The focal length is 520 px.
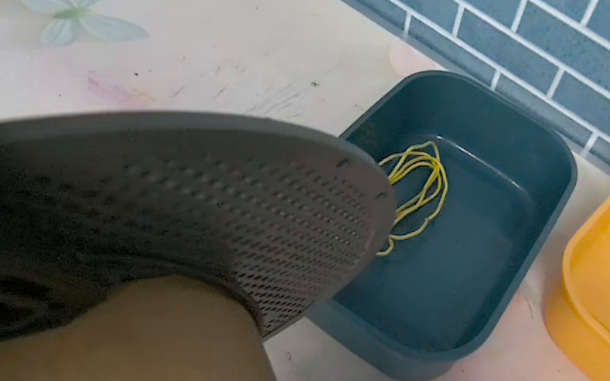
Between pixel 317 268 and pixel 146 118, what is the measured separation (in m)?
0.084

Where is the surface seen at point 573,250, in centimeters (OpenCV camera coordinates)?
(19.5, 4.0, 34.5)

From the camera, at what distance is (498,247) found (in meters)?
0.415

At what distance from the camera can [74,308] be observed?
0.115 metres

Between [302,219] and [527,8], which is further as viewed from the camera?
[527,8]

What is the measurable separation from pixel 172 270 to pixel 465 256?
0.326 m

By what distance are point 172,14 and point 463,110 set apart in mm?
310

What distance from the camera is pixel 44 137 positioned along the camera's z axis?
0.274 feet

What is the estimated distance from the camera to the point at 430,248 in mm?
413

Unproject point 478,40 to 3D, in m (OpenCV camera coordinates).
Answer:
(0.194, -0.153, 0.565)

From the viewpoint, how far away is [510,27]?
1.735 feet

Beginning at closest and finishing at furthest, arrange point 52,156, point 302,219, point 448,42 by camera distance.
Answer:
point 52,156, point 302,219, point 448,42

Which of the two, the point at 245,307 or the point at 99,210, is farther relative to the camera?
the point at 245,307

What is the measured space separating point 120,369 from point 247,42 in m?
0.482

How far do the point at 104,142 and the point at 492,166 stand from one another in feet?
1.400

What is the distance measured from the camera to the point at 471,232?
424mm

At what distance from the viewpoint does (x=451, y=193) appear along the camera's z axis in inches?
17.69

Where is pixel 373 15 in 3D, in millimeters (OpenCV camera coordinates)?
(88, -192, 645)

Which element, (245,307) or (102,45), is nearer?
(245,307)

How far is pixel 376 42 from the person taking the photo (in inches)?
23.01

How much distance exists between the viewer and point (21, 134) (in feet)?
0.269

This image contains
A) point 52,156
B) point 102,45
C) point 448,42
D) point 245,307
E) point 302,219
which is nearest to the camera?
point 52,156
